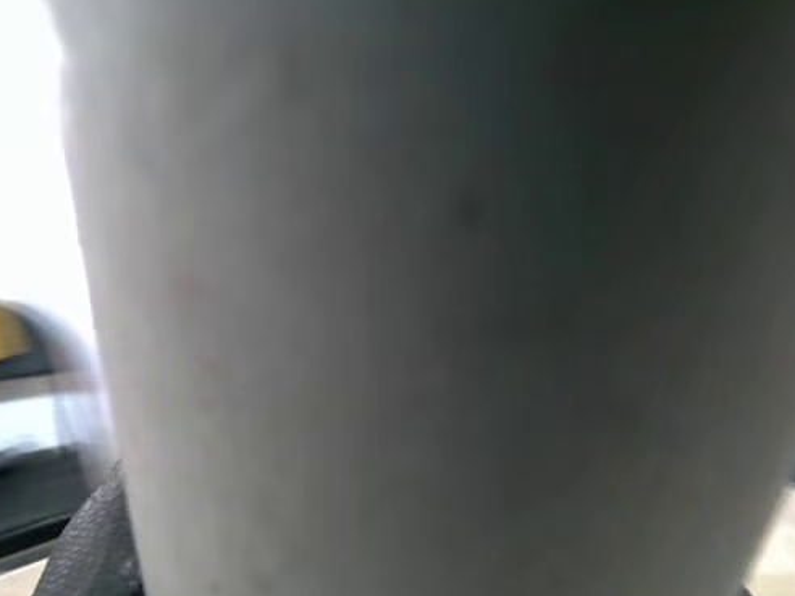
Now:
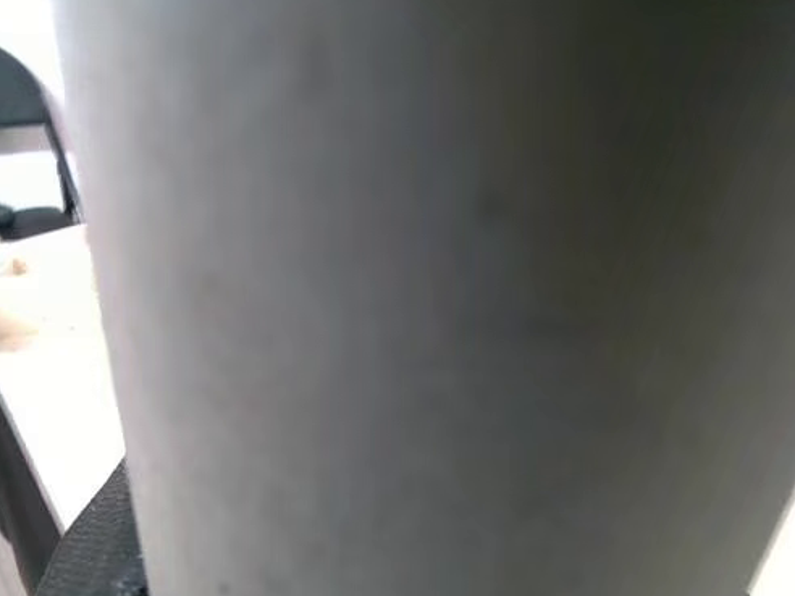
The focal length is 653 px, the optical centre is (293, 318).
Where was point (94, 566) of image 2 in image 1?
on the gripper
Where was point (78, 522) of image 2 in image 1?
on the gripper
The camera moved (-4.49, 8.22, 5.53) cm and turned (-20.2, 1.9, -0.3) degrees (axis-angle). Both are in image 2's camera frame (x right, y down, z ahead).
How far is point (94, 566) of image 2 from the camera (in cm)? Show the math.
Match in image 1: it moves with the camera, so can't triangulate
Depth ≈ 7.0 cm
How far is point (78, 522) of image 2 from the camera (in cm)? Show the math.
Match in image 1: it moves with the camera, so can't triangulate
Depth ≈ 7.4 cm
